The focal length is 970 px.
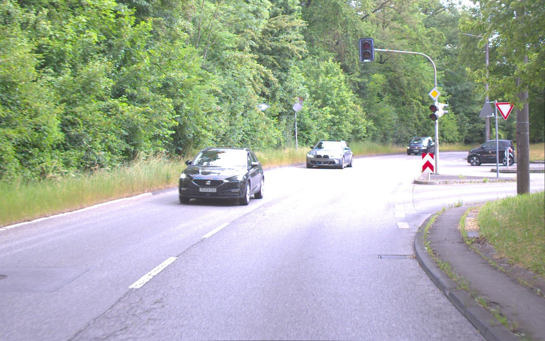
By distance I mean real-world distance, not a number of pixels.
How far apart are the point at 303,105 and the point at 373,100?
80.5ft

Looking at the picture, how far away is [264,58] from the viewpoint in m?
47.9

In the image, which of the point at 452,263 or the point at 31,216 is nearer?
the point at 452,263

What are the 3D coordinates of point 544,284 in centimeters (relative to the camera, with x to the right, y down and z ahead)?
(292, 124, 1035)

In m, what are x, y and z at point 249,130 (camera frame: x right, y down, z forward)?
(-0.93, -1.59, 42.63)

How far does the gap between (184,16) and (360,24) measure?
4186cm

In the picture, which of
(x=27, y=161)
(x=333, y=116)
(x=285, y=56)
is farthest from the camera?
(x=333, y=116)

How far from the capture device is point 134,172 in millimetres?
26441

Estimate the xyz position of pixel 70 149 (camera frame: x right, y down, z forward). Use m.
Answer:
(-5.00, -0.43, 24.24)

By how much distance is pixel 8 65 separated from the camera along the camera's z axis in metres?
21.7

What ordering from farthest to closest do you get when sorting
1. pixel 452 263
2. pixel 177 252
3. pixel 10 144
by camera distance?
pixel 10 144 > pixel 177 252 > pixel 452 263

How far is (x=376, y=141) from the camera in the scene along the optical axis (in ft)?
246

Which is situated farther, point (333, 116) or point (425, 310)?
point (333, 116)

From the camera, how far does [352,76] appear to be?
68584 millimetres

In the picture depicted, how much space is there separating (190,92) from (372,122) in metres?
39.9

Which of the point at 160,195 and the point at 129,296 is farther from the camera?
the point at 160,195

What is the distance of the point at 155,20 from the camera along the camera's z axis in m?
31.9

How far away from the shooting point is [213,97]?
35790 millimetres

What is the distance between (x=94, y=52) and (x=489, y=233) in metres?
13.3

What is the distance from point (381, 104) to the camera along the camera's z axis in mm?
79979

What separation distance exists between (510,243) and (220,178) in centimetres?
1224

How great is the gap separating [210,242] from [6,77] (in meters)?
6.01

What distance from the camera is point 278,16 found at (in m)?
53.4
